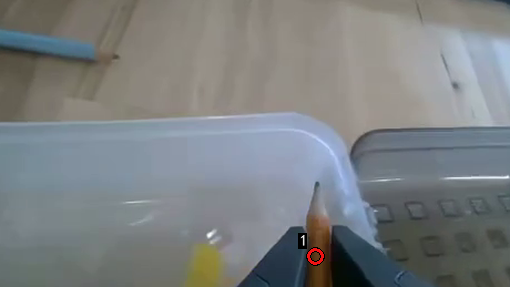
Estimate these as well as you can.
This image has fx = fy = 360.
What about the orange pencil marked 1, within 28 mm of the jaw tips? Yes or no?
yes
